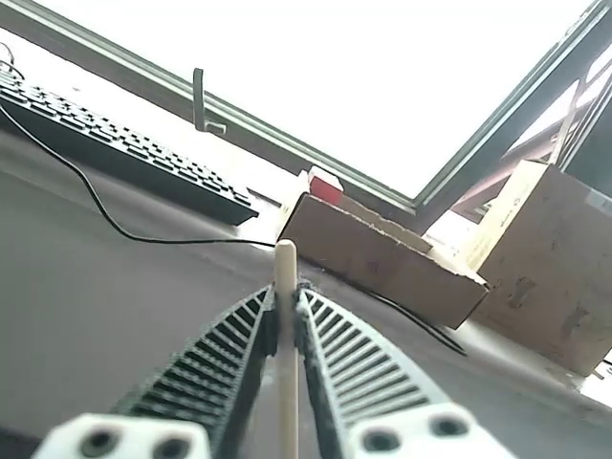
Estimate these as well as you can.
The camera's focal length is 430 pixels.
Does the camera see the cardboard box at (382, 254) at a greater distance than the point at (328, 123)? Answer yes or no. no
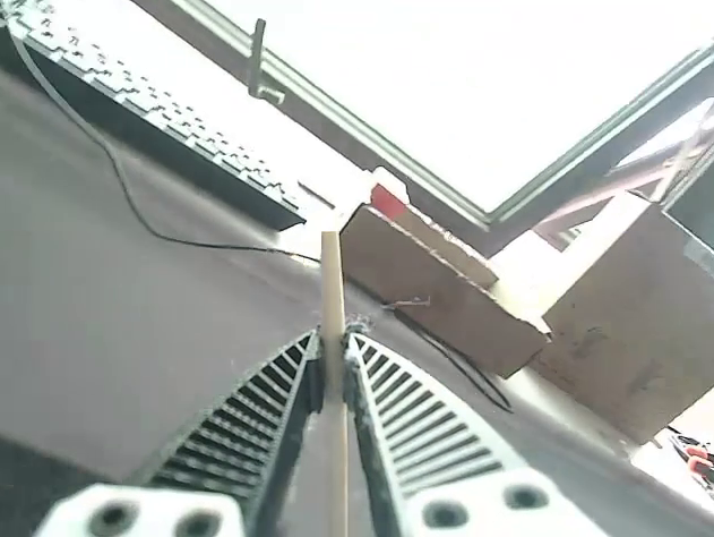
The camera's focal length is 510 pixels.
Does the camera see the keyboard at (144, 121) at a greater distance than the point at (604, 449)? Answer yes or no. no
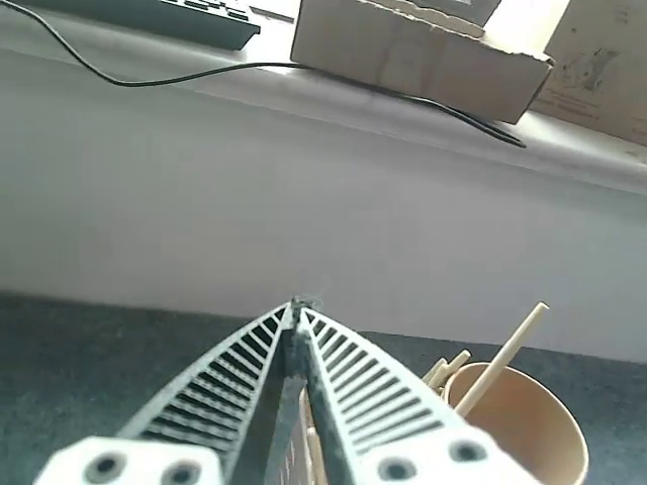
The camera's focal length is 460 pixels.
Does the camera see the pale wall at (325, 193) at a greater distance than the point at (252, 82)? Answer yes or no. yes
